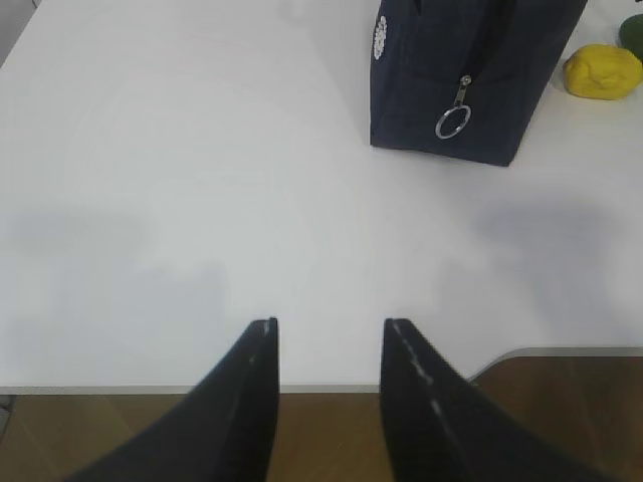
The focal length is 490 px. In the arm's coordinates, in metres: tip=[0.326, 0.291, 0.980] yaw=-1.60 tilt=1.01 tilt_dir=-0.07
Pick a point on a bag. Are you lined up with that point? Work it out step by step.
Bag: at (467, 70)
Where the gripper would land if lowered vertically: (311, 474)
Offset right in the image ≈ 0.077 m
Offset up in the image ≈ 0.181 m
Image right, in the arm's axes = (cos(yaw), sin(yaw)) = (cos(-1.60), sin(-1.60)) = (-0.029, -1.000)
Image up, in the arm's axes = (-sin(yaw), cos(yaw)) = (1.000, -0.029)
Move = offset right × image right + offset up × image up = 0.077 × (-0.029, -1.000) + 0.181 × (1.000, -0.029) = (0.179, -0.082) m
Target = tip + move = (0.326, 0.291) + (0.179, -0.082) = (0.505, 0.209) m
Length of the move = √(0.179² + (-0.082)²) = 0.197 m
Lined up (within 0.02 m)? 0.197 ≥ 0.02, so no
